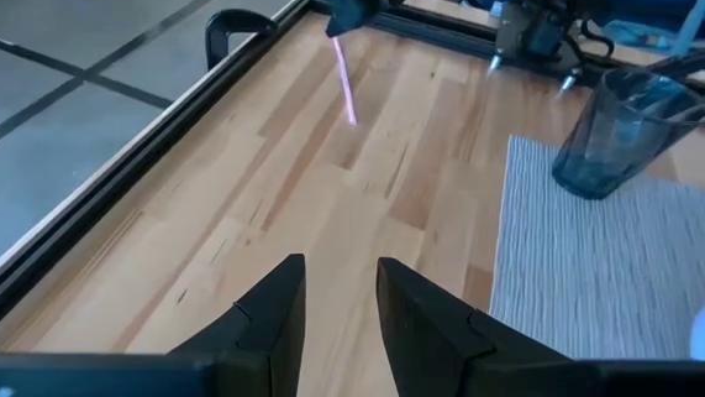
> remaining fingertip advance to the cup near (624, 129)?
I'd say 27.4 cm.
> I need to center on the cup near (624, 129). Shift left or right?
I'm going with right.
